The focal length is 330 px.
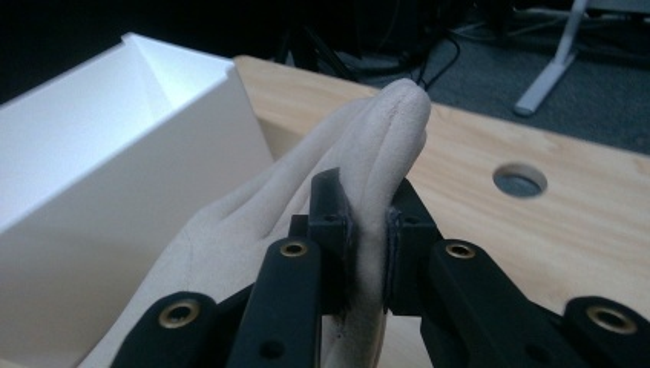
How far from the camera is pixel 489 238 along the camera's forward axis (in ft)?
1.00

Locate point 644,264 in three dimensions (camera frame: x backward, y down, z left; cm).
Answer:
(-26.5, 6.5, -25.6)

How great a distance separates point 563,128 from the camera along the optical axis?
1.20 m

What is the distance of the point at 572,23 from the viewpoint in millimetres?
1280

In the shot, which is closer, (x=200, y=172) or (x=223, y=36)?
(x=200, y=172)

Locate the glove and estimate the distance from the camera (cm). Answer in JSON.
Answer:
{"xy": [376, 154], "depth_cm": 9.5}

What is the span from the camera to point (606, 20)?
60.93 inches

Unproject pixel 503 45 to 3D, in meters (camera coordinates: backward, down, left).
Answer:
(-1.625, -0.680, -0.880)

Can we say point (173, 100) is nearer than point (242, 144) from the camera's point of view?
No

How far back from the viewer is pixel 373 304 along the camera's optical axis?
3.34 inches

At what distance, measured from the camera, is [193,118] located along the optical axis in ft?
0.95

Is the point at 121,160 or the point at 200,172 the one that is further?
the point at 200,172

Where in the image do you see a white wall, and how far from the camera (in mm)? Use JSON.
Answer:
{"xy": [115, 177], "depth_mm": 257}

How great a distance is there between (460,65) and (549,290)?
1.54m

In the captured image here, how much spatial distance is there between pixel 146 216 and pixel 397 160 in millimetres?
268

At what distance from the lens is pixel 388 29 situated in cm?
147.8

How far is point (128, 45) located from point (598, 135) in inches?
55.38

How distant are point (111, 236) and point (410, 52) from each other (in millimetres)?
1594

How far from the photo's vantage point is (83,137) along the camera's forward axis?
0.41 metres
